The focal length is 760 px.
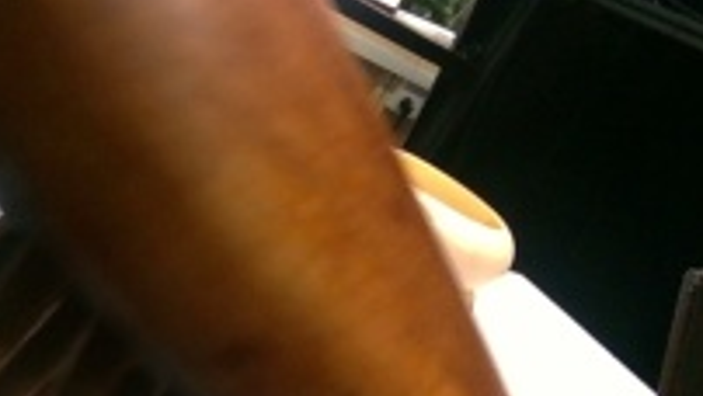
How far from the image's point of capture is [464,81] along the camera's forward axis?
153.2 cm

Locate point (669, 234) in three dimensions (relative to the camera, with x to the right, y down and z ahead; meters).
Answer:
(0.520, 0.067, 1.378)

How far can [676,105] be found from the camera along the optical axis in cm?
139.7

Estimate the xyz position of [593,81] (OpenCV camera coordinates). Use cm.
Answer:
(41.8, -20.1, 147.9)

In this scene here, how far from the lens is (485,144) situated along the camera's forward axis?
5.209 feet

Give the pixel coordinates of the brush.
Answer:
(168,130)

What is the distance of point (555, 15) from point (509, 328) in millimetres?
1021

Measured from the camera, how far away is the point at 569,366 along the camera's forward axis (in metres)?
0.62

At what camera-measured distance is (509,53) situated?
150.2cm

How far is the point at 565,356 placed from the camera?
25.39 inches

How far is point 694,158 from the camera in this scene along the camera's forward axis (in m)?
1.38

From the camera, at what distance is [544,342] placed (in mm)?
646
